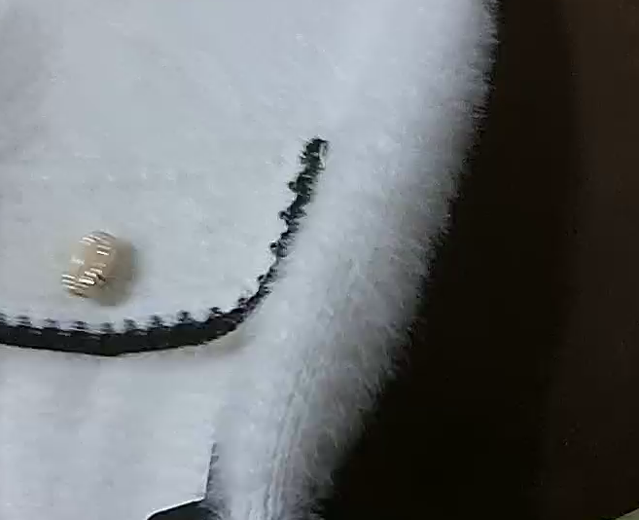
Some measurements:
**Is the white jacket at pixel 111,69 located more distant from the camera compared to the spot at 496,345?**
yes

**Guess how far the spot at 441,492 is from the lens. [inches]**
about 5.0 inches

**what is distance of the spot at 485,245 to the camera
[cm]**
about 15.6 centimetres

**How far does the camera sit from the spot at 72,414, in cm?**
about 14.7 centimetres

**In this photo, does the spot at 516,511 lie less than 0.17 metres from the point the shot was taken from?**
yes

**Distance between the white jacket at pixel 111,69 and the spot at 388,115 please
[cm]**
about 11.4 centimetres

